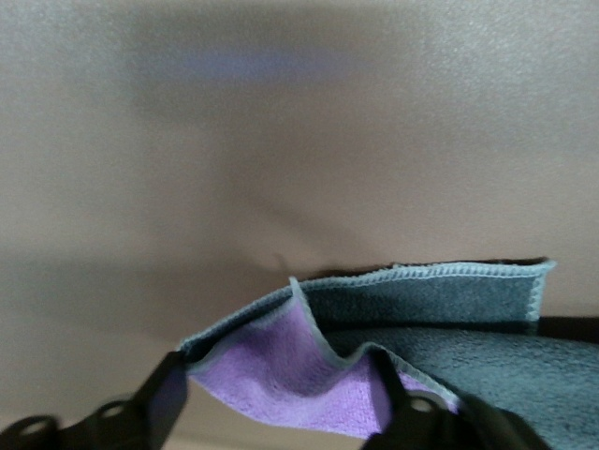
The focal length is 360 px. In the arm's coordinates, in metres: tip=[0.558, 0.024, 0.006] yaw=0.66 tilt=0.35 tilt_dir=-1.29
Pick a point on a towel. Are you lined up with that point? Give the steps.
Towel: at (287, 361)
Where the gripper would land: (278, 358)
Error right in the image ≈ 0.007 m
Error up in the image ≈ 0.014 m
Image right, in the arm's axes = (cos(yaw), sin(yaw)) = (cos(0.66), sin(0.66)) = (0.790, 0.613)
Image up, in the arm's axes = (-sin(yaw), cos(yaw)) = (-0.613, 0.790)
Move = error right × image right + error up × image up = 0.007 × (0.790, 0.613) + 0.014 × (-0.613, 0.790) = (-0.003, 0.015) m
Target = tip + move = (0.558, 0.024) + (-0.003, 0.015) = (0.555, 0.039) m
Distance to move = √((-0.003)² + 0.015²) = 0.015 m
Lined up (within 0.02 m)? 0.015 < 0.02, so yes
